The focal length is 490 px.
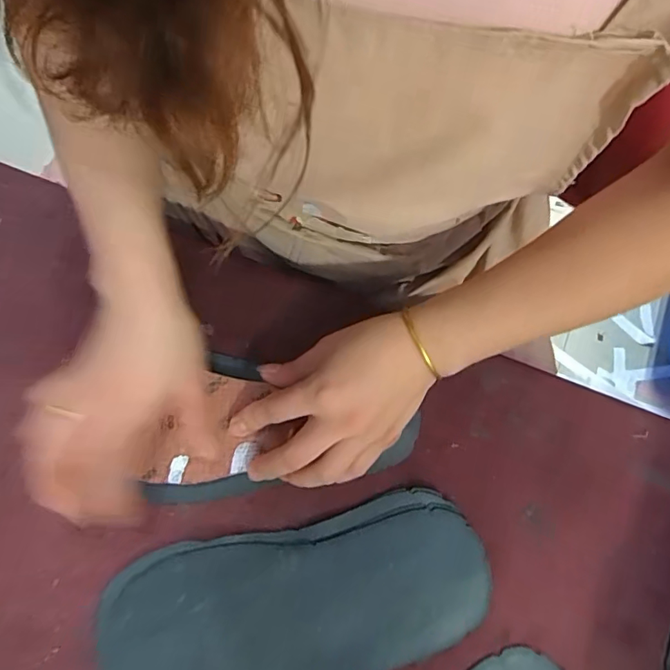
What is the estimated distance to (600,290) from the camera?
27.5 cm

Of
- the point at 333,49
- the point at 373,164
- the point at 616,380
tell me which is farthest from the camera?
the point at 616,380

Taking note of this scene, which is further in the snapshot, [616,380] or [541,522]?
[616,380]

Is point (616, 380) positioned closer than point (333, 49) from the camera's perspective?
No

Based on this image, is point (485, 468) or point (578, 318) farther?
point (485, 468)

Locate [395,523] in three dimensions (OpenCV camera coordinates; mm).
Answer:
(44, 128, 348)

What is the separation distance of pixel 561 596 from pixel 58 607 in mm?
337

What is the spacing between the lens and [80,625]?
1.164 ft

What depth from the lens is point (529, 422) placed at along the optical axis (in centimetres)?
36.3

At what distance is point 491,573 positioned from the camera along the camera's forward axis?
1.133 feet

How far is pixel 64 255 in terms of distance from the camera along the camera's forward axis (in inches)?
15.85

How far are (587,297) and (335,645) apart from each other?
26.8cm

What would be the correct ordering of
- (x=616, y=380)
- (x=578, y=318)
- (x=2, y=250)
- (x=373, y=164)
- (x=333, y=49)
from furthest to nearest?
(x=616, y=380) > (x=2, y=250) > (x=578, y=318) > (x=373, y=164) > (x=333, y=49)

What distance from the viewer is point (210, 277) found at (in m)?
0.402

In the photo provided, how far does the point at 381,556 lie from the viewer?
34.3 centimetres

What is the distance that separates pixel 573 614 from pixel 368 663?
0.142m

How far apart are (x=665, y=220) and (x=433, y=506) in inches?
9.28

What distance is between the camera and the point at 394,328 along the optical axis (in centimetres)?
32.5

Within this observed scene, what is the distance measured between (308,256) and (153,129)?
228 mm

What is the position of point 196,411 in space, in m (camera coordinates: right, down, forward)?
(-0.092, 0.050, 0.347)

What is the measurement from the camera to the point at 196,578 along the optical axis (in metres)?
0.349

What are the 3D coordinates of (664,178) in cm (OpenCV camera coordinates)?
(18.5, -8.8, 25.3)

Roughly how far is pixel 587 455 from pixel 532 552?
7.9 cm
